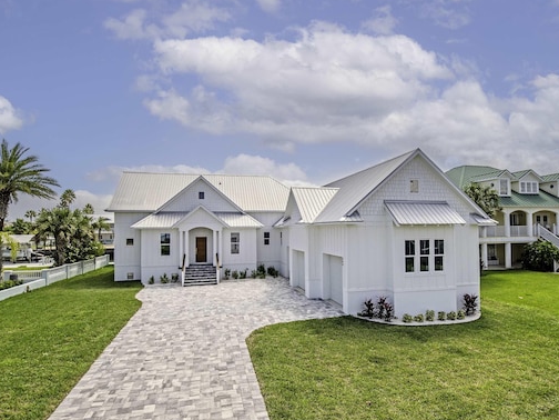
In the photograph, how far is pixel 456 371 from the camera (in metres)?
8.62

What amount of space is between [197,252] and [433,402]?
20653 mm

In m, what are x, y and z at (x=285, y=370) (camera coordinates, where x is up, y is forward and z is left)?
(-4.03, 8.74, -0.16)

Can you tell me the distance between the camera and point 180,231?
23.9 metres

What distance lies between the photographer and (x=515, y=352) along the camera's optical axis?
9.92 m

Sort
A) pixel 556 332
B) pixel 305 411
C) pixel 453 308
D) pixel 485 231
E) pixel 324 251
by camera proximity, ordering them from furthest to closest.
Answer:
pixel 485 231
pixel 324 251
pixel 453 308
pixel 556 332
pixel 305 411

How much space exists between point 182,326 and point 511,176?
33.5 meters

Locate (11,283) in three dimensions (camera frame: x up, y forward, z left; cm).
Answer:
(-436, 2101, 1574)

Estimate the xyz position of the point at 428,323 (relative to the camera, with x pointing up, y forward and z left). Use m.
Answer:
(-4.34, 13.14, -5.68)

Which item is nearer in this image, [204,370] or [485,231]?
[204,370]

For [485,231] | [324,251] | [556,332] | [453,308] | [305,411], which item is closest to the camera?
[305,411]

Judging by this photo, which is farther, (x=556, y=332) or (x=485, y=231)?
(x=485, y=231)

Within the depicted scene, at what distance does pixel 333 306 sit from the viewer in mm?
15923

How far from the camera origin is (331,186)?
75.6 ft

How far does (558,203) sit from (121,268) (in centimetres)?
3797

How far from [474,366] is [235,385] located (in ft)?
20.2

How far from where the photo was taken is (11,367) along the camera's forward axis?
914 cm

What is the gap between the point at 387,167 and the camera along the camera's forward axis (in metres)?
15.8

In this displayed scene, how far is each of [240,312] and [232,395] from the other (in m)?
7.24

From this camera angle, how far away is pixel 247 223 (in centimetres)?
2539

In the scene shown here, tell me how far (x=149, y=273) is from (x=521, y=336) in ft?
68.6

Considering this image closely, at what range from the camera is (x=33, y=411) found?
6.91 meters

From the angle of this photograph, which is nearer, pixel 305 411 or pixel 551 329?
pixel 305 411
